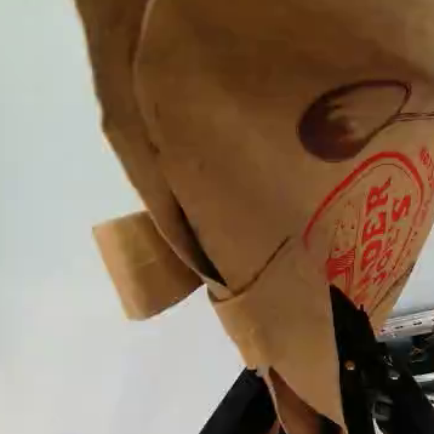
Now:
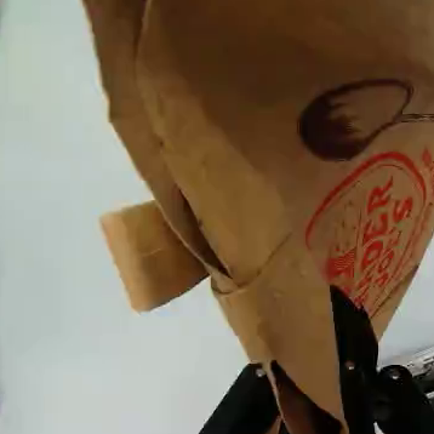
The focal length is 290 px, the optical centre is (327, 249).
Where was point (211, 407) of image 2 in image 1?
[201, 339]
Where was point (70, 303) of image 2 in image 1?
[28, 216]
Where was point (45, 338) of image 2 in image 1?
[4, 253]
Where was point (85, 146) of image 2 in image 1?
[18, 3]
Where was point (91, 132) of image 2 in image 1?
out of view
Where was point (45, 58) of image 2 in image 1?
out of view
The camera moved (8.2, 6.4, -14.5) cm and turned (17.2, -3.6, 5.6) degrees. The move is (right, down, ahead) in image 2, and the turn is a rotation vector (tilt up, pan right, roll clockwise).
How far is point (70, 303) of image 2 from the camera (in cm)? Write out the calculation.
Same point in image 1: (28, 216)
Lens distortion: too large to triangulate
Depth ≈ 113.3 cm
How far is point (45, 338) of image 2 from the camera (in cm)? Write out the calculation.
Same point in image 1: (4, 253)
Lens distortion: too large to triangulate
Depth ≈ 114.9 cm
